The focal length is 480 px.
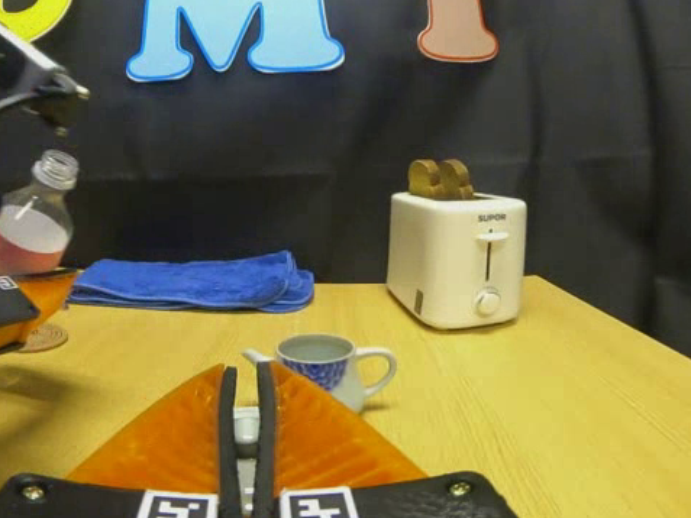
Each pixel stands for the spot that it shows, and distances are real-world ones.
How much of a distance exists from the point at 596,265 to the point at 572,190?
15.3cm

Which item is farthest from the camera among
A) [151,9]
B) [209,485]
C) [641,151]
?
[641,151]

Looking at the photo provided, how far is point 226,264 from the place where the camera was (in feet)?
2.394

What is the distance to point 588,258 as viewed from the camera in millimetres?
740

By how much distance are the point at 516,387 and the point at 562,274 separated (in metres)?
0.437

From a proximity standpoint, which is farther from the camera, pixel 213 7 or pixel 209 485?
pixel 213 7

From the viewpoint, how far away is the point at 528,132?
0.731 meters

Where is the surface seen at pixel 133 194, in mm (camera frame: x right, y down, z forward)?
(-342, -112, 690)

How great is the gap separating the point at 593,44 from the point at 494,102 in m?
0.235

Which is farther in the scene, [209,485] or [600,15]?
[600,15]

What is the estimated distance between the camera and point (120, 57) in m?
0.613

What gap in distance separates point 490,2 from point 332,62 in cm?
32.4

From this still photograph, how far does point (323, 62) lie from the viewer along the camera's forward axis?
65.5cm

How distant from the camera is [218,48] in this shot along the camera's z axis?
0.628 meters

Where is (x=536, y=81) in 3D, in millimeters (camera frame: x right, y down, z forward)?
(353, -324, 714)

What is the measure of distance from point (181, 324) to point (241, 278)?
0.138 m

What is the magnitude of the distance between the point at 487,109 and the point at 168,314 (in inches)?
23.98

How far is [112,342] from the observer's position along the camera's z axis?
0.469m

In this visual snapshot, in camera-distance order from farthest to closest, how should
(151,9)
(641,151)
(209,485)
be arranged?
(641,151) > (151,9) > (209,485)

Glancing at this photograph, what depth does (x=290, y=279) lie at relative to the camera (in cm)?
67.5

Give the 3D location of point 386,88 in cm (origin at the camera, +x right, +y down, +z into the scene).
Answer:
(7.2, -29.4, 67.7)

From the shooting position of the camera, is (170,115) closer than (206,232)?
Yes

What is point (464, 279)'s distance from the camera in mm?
518
